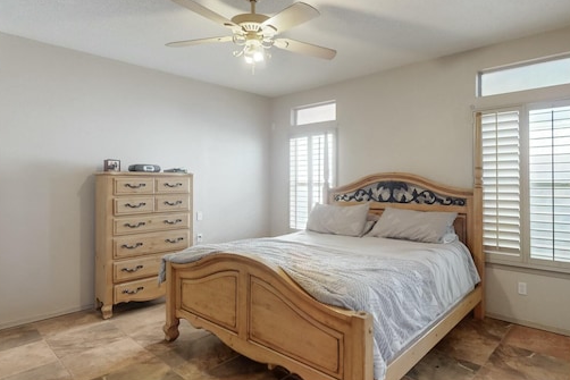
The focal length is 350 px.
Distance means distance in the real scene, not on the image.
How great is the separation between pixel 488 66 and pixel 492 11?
875 millimetres

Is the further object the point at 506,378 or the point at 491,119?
the point at 491,119

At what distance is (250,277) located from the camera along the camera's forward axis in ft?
8.03

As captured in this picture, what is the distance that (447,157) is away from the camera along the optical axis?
4057mm

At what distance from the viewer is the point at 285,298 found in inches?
87.2

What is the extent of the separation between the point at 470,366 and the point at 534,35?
3026 millimetres

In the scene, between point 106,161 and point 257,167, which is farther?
point 257,167

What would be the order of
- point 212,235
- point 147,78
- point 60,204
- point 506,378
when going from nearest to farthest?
point 506,378 < point 60,204 < point 147,78 < point 212,235

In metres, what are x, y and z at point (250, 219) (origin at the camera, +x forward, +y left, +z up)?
(5.47, 0.55, -0.45)

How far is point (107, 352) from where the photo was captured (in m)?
2.78

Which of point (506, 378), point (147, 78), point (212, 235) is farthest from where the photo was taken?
point (212, 235)

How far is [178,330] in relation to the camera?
10.5 feet

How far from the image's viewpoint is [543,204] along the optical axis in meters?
3.47

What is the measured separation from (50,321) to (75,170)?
1531 mm

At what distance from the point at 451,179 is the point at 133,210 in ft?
11.3

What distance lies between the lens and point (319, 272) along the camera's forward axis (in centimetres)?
232

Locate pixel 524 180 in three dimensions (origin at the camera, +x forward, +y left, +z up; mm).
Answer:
(3550, -2247, 92)

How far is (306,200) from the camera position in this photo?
209 inches

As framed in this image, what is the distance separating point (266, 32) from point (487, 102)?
2.58 meters

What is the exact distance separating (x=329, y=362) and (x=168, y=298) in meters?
1.61

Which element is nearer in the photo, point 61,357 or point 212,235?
point 61,357

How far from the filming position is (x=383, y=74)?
4514 mm

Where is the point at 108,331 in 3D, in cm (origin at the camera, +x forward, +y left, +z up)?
(317, 164, -131)
